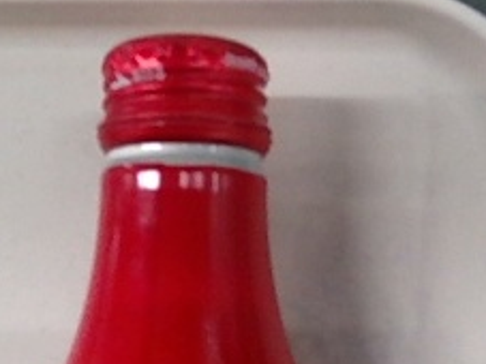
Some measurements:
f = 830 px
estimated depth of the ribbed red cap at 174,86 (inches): 5
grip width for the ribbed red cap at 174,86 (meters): 0.02
